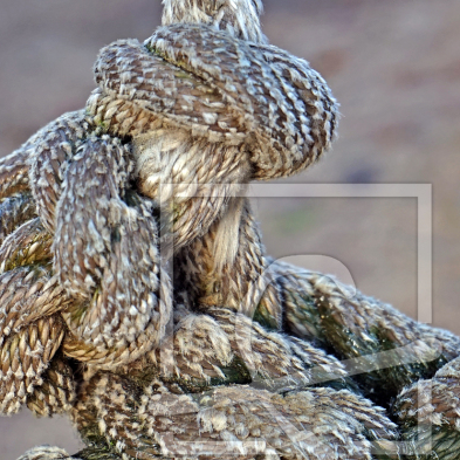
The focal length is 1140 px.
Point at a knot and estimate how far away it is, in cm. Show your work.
Location: (217, 97)
Edges: (95, 67), (336, 123)
Span in the image = √((336 − 95)² + (123 − 67)²) = 247 px
Physical span ≈ 6.0 cm
Depth = focal length × physical span / span in the image = 1140 × 6.0 / 247 = 27.7 cm
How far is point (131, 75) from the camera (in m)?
0.276
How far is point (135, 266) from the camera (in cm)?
27.6
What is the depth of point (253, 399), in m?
0.289
